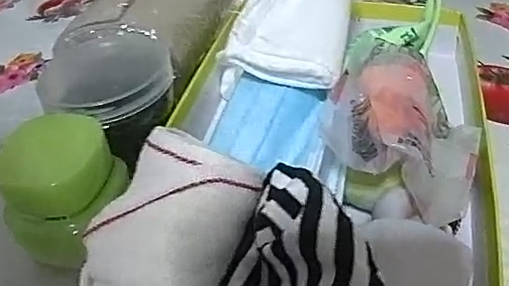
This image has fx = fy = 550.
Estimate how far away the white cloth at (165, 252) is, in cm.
18.6
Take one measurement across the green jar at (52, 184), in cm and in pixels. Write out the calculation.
Physical size ≈ 6.4 cm
Opposite edges: (19, 244), (91, 118)
Apparent size = √((91 − 19)² + (244 − 118)²) = 145 px
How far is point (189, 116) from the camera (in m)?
0.29
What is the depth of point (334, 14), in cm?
23.3
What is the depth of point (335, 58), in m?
0.22
